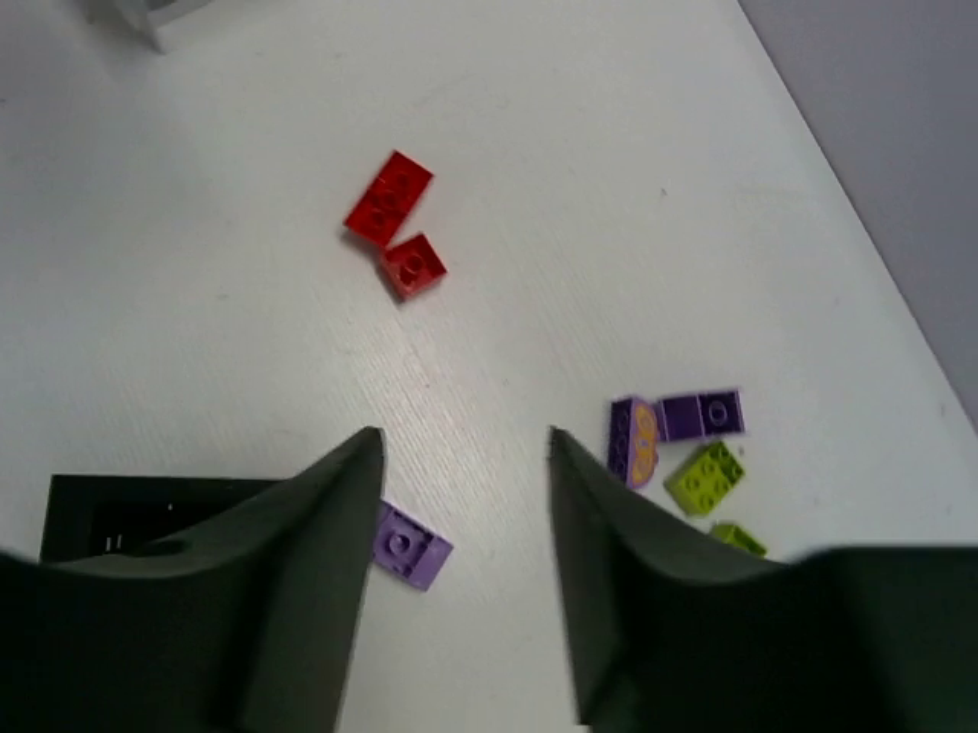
- distance from camera to the yellow lego seen at <711, 472>: 41 centimeters.
- the red lego seen at <378, 214> along-axis distance ahead of gripper: 24 centimeters.
- left/right shift for the yellow lego seen at <711, 472>: Right: 16 centimeters.
